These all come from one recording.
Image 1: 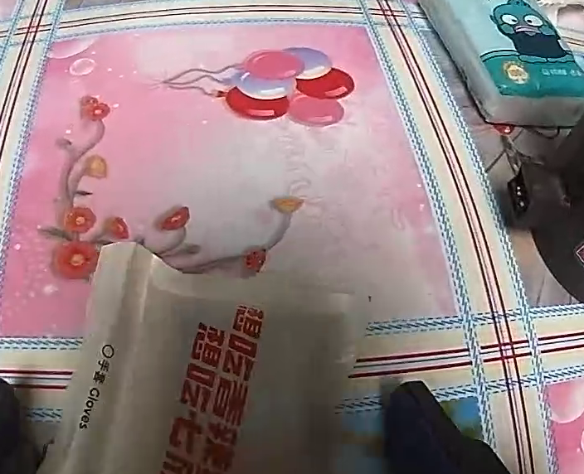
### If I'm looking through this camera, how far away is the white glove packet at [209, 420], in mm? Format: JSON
{"answer_mm": 114}

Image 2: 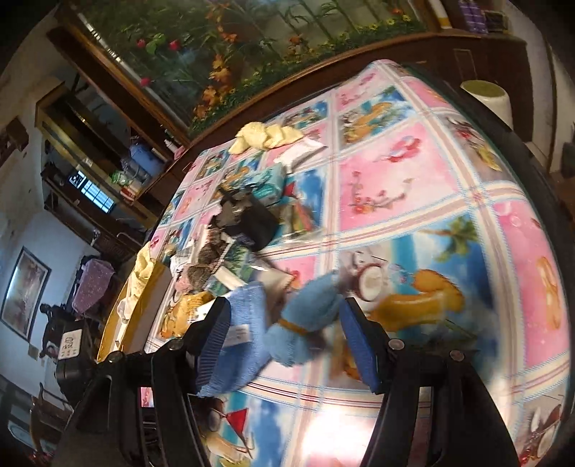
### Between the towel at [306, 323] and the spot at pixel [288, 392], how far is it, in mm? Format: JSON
{"answer_mm": 64}

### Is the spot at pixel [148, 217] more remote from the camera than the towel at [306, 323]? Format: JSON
{"answer": true}

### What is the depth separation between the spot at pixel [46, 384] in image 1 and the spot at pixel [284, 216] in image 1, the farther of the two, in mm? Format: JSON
{"answer_mm": 32}

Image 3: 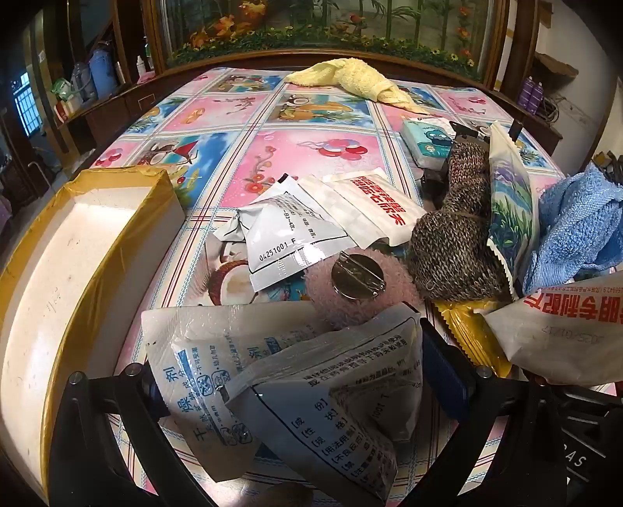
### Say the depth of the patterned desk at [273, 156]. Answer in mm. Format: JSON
{"answer_mm": 199}

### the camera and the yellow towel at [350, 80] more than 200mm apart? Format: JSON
{"answer": true}

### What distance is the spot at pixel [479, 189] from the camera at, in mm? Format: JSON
{"answer_mm": 90}

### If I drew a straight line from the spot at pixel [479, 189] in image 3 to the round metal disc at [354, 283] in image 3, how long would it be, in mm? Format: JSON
{"answer_mm": 76}

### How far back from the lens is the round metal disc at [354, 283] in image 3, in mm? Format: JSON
{"answer_mm": 100}

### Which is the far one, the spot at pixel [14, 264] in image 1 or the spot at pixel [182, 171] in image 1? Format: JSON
{"answer": "spot at pixel [182, 171] in image 1"}

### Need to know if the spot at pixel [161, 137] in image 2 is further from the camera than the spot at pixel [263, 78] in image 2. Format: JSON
{"answer": true}

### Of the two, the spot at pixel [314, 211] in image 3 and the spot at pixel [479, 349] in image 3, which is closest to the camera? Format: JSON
{"answer": "spot at pixel [479, 349] in image 3"}

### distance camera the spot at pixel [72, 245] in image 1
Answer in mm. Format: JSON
{"answer_mm": 133}

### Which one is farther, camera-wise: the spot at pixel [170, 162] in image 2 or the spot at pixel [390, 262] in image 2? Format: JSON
{"answer": "spot at pixel [170, 162] in image 2"}

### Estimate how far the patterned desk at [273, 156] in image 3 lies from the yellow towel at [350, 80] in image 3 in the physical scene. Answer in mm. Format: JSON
{"answer_mm": 222}

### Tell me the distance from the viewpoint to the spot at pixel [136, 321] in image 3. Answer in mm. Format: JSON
{"answer_mm": 110}

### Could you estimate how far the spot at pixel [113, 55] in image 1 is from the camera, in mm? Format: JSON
{"answer_mm": 173}

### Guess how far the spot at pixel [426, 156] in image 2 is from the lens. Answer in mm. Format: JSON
{"answer_mm": 181}

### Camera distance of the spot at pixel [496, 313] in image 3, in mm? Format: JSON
{"answer_mm": 85}

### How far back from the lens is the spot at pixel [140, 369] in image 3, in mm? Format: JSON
{"answer_mm": 66}

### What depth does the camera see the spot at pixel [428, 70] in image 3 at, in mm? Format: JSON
{"answer_mm": 800}

